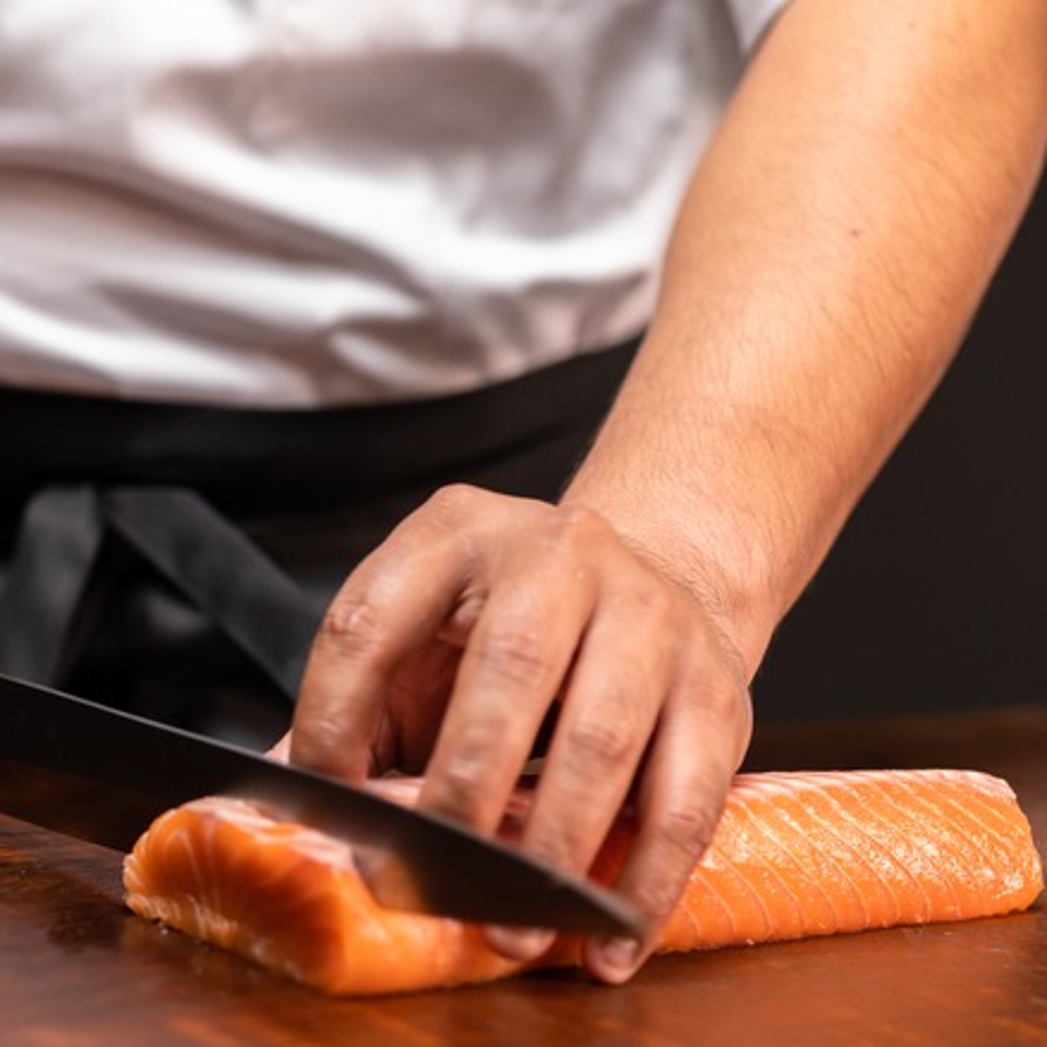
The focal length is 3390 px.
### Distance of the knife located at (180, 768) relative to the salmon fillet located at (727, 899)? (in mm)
Straight-line distance, the salmon fillet located at (727, 899) to the knife located at (180, 768): 136 mm.

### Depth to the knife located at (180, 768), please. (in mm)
In this image, the depth of the knife located at (180, 768) is roughly 836 mm.

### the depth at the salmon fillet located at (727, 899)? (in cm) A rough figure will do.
The camera sees the salmon fillet located at (727, 899) at a depth of 82 cm.

